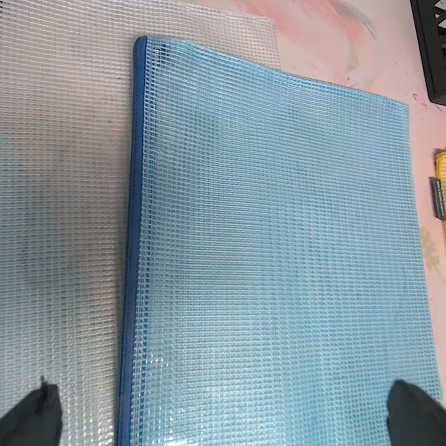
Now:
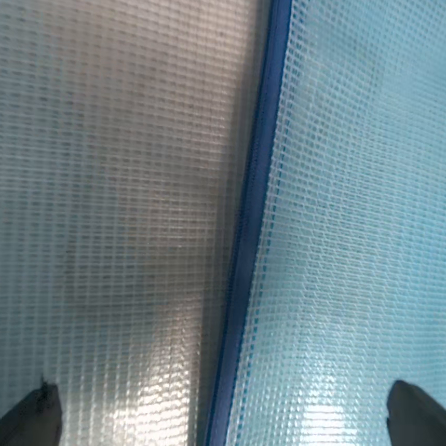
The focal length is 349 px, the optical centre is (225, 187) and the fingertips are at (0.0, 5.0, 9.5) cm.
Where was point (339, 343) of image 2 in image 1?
[217, 297]
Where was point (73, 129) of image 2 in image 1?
[23, 183]
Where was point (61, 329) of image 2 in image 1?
[22, 297]
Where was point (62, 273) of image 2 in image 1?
[20, 264]
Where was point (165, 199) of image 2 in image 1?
[82, 216]
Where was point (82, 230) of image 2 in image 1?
[31, 238]
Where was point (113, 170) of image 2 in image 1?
[48, 202]
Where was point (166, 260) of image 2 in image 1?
[86, 251]
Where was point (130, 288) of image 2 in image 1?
[63, 270]
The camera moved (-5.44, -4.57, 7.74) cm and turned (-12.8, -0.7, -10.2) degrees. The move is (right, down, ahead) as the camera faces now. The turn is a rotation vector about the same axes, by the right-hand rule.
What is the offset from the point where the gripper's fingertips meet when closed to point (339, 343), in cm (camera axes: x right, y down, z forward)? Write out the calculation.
Same point in image 1: (217, 297)
Lens distortion: small
Without the rotation = (217, 297) rotated by (12.8, 0.7, 10.2) degrees = (210, 213)
Shift in y = 213 - 343 = -130 px
Pixels from centre = 213 - 187 = 26 px
Depth = (focal length * move down - pixels from centre * move ahead) / shift = (349 * (-4.57) - 26 * 7.74) / (-130) = (-1594.93 - 201.24) / (-130) = -1796.17 / (-130) = 13.8 cm
Right of the camera ~ 4.5 cm
Down from the camera ~ 5.7 cm
Offset = (right, down, depth) - fingertips = (4.5, 5.7, 13.8) - (0.0, 5.0, 9.5) = (4.5, 0.7, 4.3) cm
Between the fingers? no
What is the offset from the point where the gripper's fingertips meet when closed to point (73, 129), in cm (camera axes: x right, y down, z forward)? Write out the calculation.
Same point in image 1: (23, 183)
Lens distortion: small
Without the rotation = (23, 183) rotated by (12.8, 0.7, 10.2) degrees = (32, 67)
Shift in y = 67 - 129 = -62 px
Pixels from centre = 67 - 187 = -120 px
Depth = (focal length * move down - pixels from centre * move ahead) / shift = (349 * (-4.57) - (-120) * 7.74) / (-62) = (-1594.93 - (-928.8)) / (-62) = -666.13 / (-62) = 10.7 cm
Right of the camera = (x - centre x) * depth / focal length = (73 - 225) * 10.7 / 349 = -4.7 cm
Down from the camera = (y - centre y) * depth / focal length = (129 - 187) * 10.7 / 349 = -1.8 cm
Offset = (right, down, depth) - fingertips = (-4.7, -1.8, 10.7) - (0.0, 5.0, 9.5) = (-4.7, -6.8, 1.2) cm
Between the fingers? no
